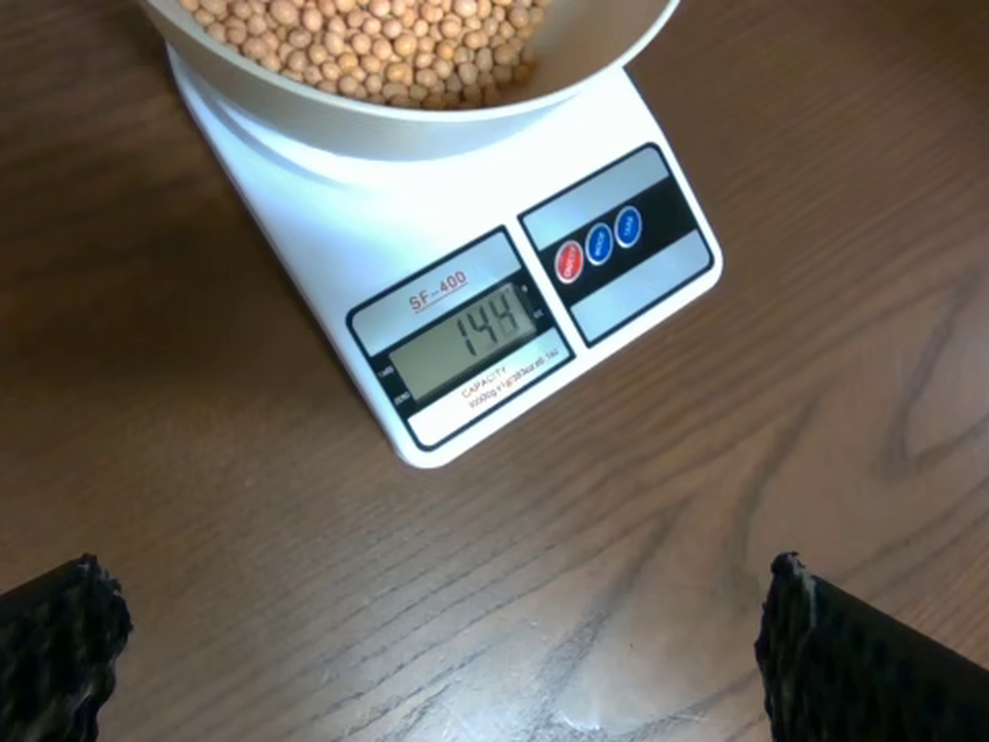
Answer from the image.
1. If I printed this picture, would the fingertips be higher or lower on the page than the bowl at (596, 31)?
Lower.
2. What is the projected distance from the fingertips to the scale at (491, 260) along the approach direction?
161mm.
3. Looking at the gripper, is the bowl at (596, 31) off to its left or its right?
Right.
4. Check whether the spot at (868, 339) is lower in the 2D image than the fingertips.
No.
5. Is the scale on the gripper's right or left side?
Right.
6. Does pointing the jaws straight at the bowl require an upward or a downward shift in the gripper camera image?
Up.
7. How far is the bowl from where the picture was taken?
187mm.
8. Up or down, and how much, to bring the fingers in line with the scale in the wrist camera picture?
Up: 3mm.
